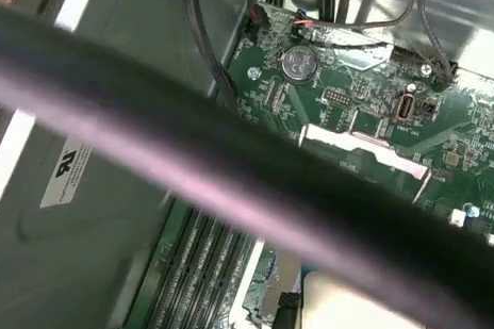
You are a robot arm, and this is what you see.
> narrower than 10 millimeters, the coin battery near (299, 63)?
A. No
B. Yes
A
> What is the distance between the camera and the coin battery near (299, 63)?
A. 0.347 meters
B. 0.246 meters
B
